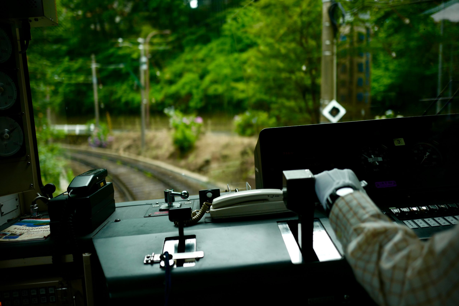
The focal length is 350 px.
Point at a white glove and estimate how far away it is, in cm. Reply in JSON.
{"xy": [334, 184], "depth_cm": 74.2}
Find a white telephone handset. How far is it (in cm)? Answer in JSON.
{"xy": [248, 203], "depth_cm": 100.4}
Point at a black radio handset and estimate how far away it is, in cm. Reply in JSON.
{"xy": [88, 182], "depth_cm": 98.2}
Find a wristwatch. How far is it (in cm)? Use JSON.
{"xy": [338, 195], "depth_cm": 72.3}
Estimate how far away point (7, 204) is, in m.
1.16
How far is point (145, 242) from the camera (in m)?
0.90
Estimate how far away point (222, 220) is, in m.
1.00
